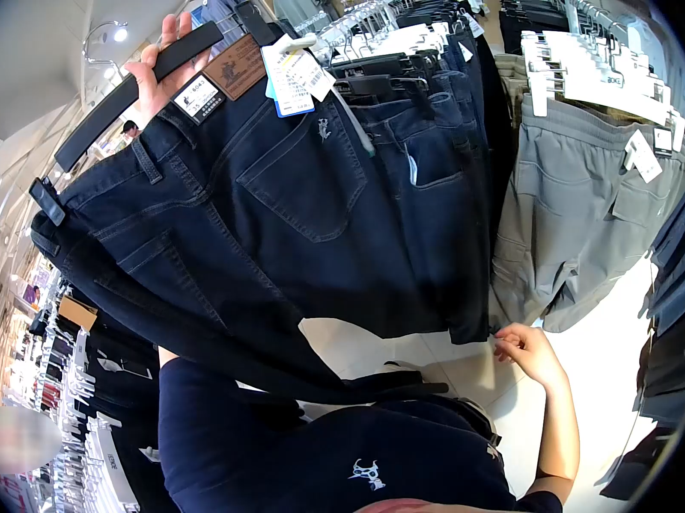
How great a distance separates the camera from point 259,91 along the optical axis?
0.232 metres

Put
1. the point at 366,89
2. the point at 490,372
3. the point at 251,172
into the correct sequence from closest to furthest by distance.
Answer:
the point at 251,172 < the point at 366,89 < the point at 490,372

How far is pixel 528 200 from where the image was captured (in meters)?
0.372

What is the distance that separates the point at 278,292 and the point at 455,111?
1.119 ft

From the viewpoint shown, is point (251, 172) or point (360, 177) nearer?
point (251, 172)

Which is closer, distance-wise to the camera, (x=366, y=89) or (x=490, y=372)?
(x=366, y=89)

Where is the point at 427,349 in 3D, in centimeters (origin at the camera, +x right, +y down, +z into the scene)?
(43.9, 48.1, 124.5)

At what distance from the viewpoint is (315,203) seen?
1.129 feet

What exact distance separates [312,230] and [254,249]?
0.085 m

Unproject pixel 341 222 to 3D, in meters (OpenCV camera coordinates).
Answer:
(-0.001, -0.051, 0.395)

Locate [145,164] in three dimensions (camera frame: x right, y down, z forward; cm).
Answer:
(-18.7, -8.6, 18.7)

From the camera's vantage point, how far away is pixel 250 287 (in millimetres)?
324

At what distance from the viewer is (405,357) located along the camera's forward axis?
50.43 inches

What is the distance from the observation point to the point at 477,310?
697 mm

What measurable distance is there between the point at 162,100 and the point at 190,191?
103 mm

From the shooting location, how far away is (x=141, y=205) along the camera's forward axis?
0.203 meters

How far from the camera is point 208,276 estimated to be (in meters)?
0.269

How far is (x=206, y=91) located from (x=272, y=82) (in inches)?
2.87

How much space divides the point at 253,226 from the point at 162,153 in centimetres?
14.3

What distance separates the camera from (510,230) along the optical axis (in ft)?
1.485

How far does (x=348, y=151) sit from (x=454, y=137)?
0.483 feet

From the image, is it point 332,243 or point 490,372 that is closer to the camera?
point 332,243

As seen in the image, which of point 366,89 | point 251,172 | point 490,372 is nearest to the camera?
point 251,172
